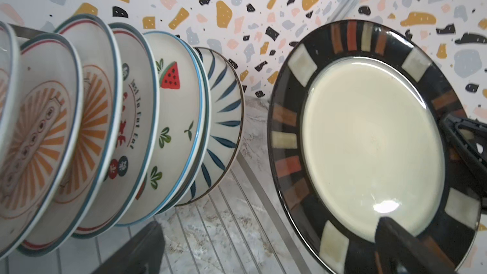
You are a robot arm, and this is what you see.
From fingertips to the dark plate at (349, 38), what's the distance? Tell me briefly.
Approximately 18.2cm.

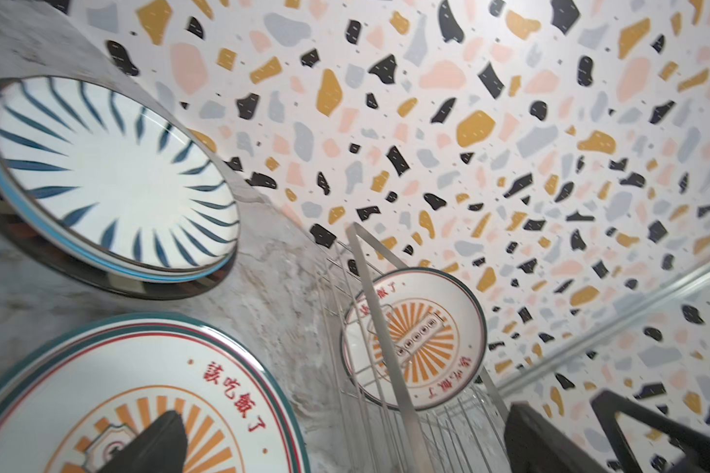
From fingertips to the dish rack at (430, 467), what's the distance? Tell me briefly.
Approximately 19.2cm.

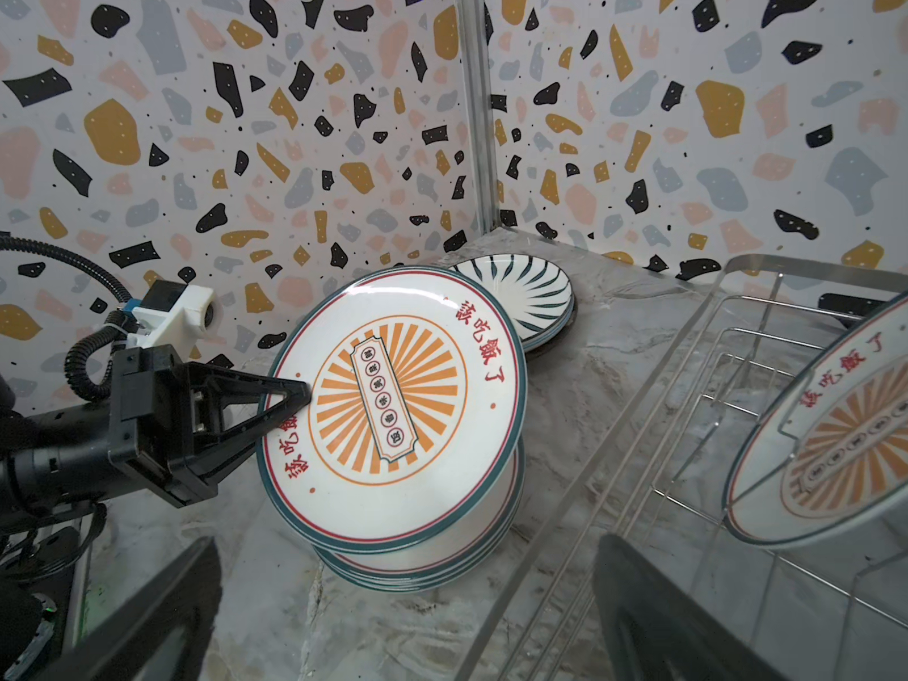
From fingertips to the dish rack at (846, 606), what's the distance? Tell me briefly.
Approximately 31.1cm.

